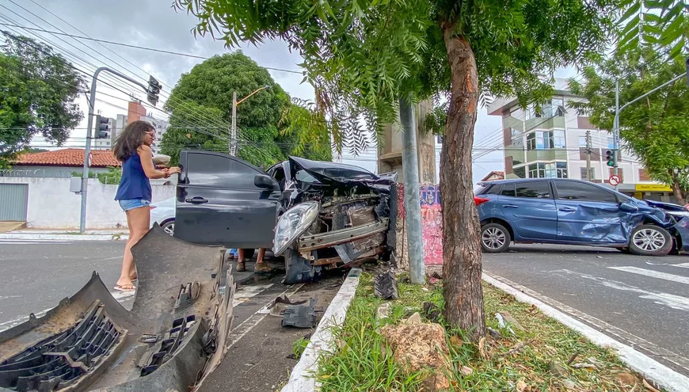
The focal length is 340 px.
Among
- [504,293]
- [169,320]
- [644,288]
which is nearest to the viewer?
[169,320]

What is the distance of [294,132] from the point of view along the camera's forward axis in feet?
9.77

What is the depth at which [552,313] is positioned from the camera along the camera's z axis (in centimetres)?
250

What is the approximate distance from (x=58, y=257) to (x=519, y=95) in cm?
824

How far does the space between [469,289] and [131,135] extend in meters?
3.59

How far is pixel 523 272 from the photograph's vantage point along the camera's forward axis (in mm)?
4868

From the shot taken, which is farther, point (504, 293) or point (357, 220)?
point (357, 220)

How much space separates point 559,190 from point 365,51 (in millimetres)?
6650

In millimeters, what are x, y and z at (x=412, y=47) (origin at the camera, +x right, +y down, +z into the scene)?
(361, -783, 1773)

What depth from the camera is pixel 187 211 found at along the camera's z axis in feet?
15.1

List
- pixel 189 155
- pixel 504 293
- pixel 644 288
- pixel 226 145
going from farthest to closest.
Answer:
pixel 226 145 > pixel 189 155 > pixel 644 288 > pixel 504 293

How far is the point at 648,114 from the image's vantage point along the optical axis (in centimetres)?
1204

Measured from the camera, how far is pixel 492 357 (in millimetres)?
1696

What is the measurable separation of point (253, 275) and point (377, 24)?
172 inches

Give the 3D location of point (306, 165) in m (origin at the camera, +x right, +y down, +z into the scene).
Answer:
(-0.46, -0.38, 4.31)

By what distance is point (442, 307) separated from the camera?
2.17m

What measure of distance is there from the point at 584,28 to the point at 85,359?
325 cm

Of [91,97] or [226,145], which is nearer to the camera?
[91,97]

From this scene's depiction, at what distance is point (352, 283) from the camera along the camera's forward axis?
3461mm

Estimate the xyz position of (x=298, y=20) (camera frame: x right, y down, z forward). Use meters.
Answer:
(-0.22, -0.86, 1.68)

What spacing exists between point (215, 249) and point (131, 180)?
1731mm

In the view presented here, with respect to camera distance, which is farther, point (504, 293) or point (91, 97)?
point (91, 97)

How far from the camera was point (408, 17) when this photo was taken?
59.9 inches
